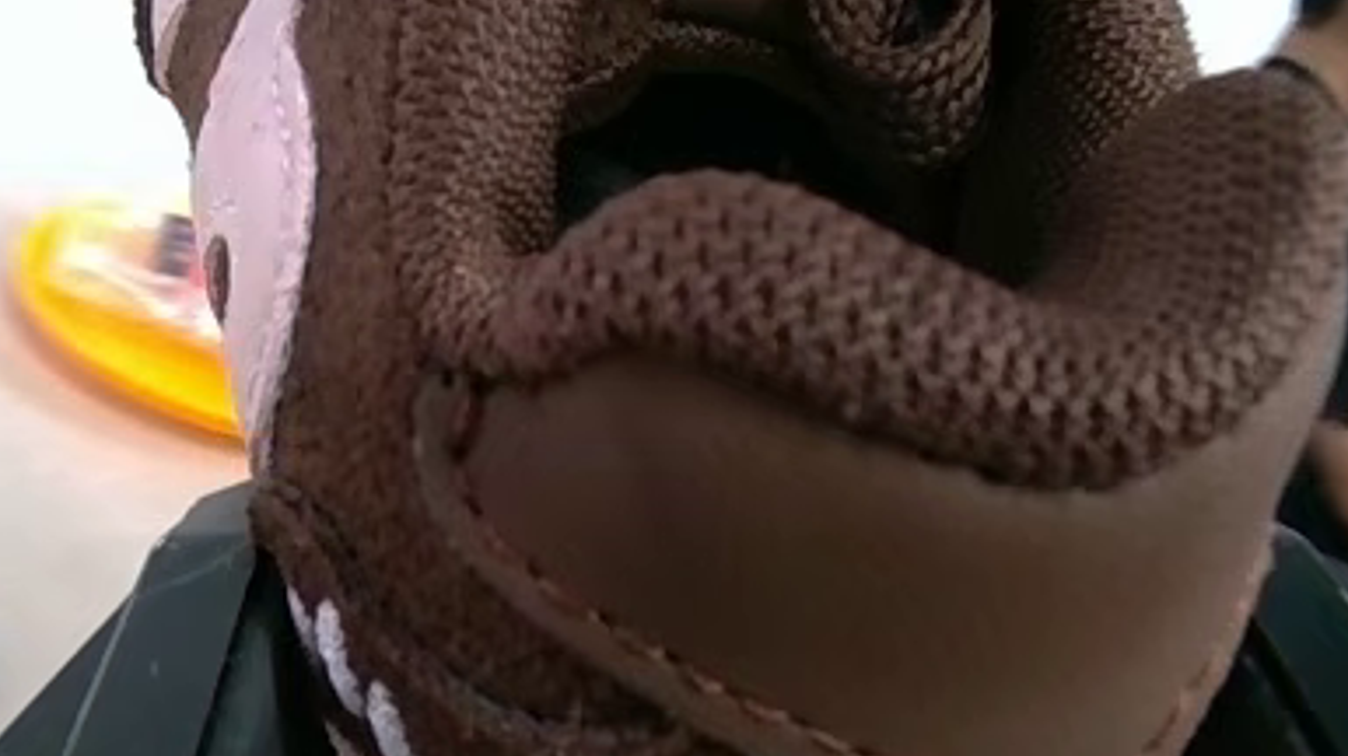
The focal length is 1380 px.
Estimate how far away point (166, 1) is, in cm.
9.8
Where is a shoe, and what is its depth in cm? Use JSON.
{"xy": [779, 323], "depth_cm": 5.3}
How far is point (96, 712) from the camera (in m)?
0.071
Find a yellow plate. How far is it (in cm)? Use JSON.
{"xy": [155, 358], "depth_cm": 49.1}
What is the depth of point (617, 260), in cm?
5.5
